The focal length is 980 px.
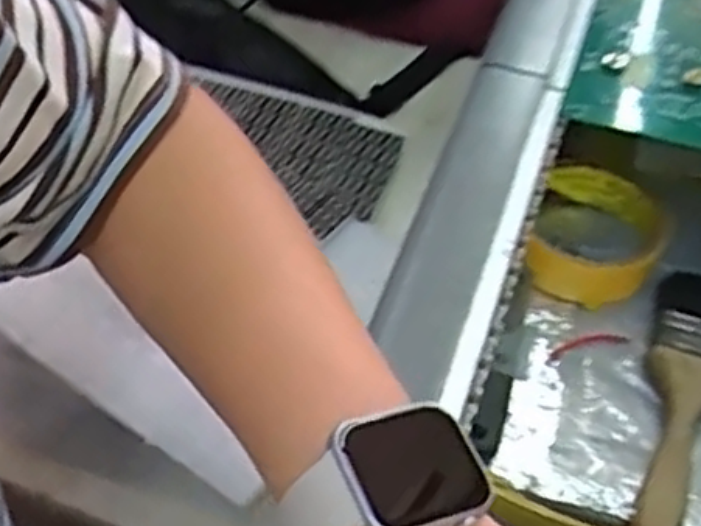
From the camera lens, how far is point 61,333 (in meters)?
0.512

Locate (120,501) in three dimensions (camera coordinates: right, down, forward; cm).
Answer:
(-14.4, 14.9, 59.6)

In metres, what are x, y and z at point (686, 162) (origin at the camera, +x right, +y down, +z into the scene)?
(0.204, -0.061, 0.623)

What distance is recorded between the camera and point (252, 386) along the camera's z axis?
327mm

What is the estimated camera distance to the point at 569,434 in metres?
0.495

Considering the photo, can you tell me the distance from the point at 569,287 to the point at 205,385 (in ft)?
0.897

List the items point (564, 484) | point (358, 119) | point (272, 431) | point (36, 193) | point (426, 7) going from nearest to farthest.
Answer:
1. point (272, 431)
2. point (36, 193)
3. point (564, 484)
4. point (358, 119)
5. point (426, 7)

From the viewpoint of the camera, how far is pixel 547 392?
51.8cm

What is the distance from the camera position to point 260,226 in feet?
1.128

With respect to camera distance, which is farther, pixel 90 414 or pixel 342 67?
pixel 342 67

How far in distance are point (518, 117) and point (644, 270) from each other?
113 millimetres

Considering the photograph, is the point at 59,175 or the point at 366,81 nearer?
the point at 59,175

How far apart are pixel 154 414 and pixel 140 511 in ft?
0.436

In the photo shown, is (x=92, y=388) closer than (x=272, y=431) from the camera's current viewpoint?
No

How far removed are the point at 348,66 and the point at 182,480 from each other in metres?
0.422

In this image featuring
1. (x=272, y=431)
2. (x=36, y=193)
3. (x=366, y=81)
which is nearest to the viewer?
(x=272, y=431)

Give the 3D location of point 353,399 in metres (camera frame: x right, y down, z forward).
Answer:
(0.001, 0.042, 0.298)

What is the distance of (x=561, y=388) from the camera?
51.8cm

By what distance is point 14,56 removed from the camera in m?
0.312

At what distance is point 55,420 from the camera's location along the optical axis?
597mm

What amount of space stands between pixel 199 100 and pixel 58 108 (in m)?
0.063

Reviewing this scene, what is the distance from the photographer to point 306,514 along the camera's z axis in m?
0.278

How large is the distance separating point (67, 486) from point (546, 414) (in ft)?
0.976
